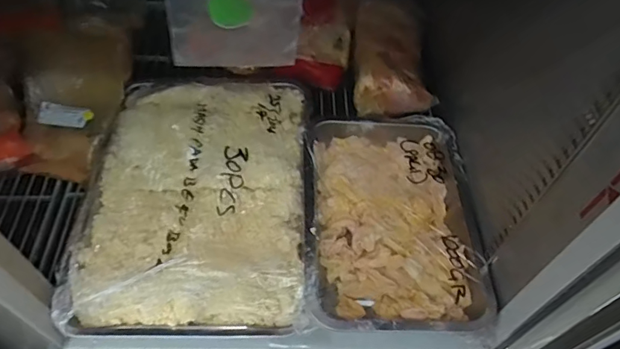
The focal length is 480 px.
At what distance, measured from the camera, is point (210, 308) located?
1.742ft

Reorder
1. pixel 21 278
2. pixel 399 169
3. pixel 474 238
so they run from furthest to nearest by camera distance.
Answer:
pixel 399 169
pixel 474 238
pixel 21 278

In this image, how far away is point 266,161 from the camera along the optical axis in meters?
0.620

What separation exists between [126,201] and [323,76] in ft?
1.130

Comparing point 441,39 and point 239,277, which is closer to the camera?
point 239,277

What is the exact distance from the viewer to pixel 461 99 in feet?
2.471

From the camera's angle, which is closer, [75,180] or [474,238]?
[474,238]

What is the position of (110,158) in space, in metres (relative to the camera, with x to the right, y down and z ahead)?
(-0.260, -0.021, 0.625)

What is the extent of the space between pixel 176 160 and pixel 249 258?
0.157 m

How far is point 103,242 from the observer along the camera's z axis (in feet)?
1.891

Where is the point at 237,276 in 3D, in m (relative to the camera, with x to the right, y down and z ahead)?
(-0.081, 0.113, 0.535)

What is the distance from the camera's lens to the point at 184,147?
615 millimetres

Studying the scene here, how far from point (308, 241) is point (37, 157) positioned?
0.402 meters

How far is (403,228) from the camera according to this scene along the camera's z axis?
602 millimetres

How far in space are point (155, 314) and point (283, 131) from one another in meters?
0.298

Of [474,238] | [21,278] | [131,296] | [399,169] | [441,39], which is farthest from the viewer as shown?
[441,39]

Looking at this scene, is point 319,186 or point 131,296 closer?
point 131,296

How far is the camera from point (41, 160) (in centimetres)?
66.5

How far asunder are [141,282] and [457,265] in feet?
1.173

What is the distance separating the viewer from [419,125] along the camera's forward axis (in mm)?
676

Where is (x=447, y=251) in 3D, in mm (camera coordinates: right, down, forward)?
(162, 91, 570)

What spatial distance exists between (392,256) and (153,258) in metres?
0.279

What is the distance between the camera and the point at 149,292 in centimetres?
52.6
